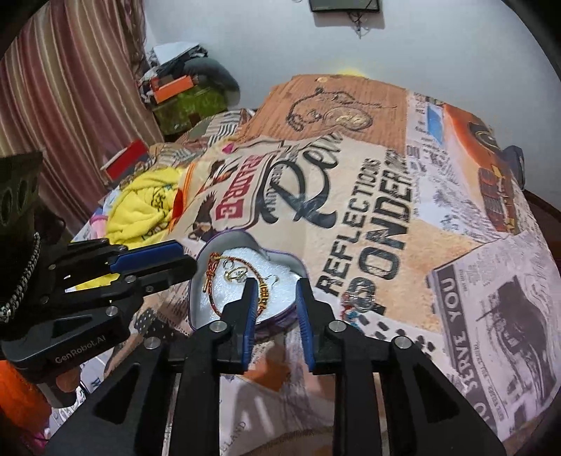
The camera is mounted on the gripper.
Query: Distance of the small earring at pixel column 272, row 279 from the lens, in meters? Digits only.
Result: 0.180
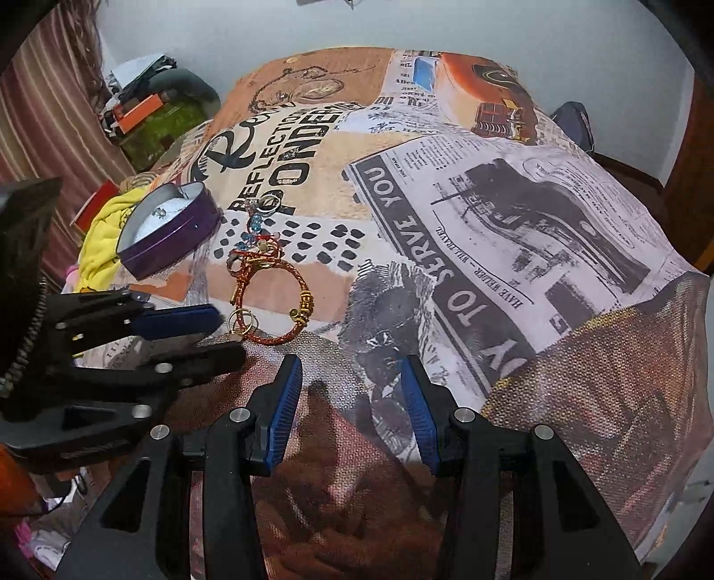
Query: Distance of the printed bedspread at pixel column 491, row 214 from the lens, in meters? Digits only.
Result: 0.179
